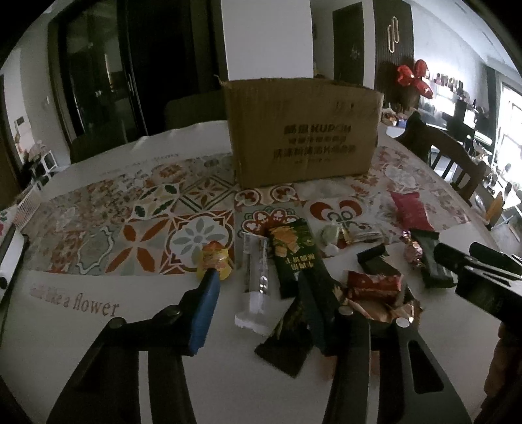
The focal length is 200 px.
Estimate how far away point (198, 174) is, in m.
0.345
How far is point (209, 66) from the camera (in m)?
1.071
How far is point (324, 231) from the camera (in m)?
0.217
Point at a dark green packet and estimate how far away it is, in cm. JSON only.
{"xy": [296, 252], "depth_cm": 19.4}
